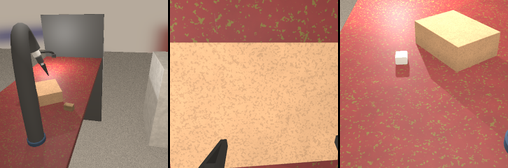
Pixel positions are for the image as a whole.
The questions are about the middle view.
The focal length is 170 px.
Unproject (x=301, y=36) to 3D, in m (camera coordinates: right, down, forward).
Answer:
(0.077, -0.077, 0.270)

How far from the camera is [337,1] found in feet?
0.865

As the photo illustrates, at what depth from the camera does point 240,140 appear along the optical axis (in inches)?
8.34

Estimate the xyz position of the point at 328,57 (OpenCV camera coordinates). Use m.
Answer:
(0.089, -0.032, 0.199)

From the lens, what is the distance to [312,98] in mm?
207

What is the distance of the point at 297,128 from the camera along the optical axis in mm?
213

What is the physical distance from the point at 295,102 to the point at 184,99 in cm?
13.1

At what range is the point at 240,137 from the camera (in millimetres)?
211

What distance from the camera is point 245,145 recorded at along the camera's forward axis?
0.213 m

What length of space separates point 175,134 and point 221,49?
113mm

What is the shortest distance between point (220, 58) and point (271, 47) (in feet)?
0.192

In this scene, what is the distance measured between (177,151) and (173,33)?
0.167 meters

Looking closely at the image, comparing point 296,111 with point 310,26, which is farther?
point 310,26

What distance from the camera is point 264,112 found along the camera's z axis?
207 mm

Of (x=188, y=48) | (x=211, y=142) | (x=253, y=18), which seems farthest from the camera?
(x=253, y=18)

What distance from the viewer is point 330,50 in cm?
19.8

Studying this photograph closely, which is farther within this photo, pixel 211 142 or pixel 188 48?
pixel 211 142

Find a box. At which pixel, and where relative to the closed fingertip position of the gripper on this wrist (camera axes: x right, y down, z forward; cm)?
(252, 101), offset (-1.9, -1.6, 9.5)
